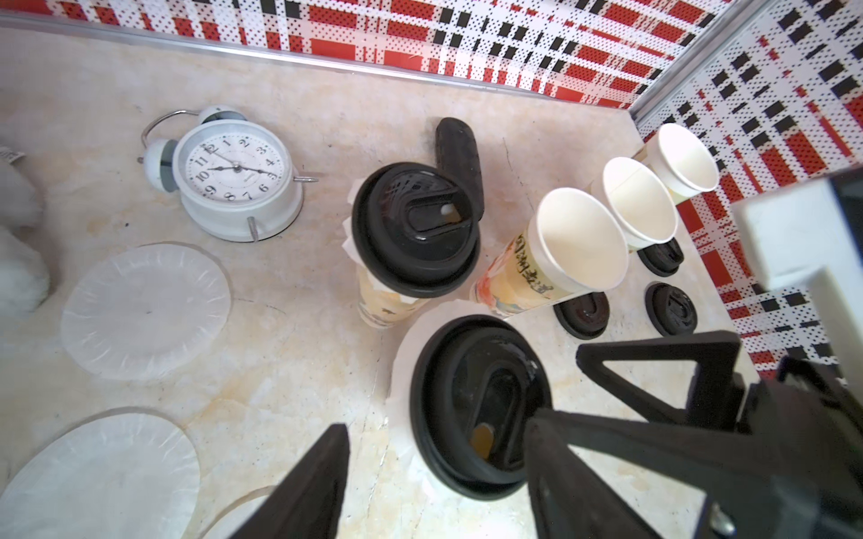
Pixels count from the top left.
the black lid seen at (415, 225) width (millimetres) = 79
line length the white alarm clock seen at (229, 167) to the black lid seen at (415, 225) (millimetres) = 241
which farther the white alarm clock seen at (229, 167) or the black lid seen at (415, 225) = white alarm clock
